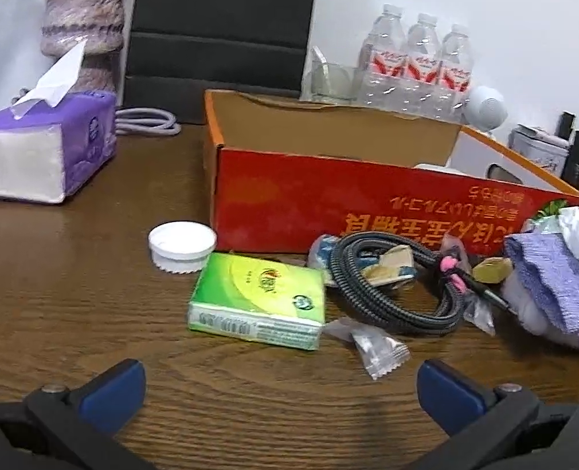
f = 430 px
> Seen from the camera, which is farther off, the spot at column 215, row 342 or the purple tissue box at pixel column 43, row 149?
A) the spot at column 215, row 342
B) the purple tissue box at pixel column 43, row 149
B
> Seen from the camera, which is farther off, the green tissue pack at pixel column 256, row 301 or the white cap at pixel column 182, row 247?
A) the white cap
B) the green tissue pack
A
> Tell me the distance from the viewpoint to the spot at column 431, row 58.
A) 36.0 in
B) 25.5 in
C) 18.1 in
B
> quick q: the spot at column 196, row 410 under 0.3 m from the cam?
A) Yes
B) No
A
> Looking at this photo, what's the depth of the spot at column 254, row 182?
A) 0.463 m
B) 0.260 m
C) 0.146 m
B
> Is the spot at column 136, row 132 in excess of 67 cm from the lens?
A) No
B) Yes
A
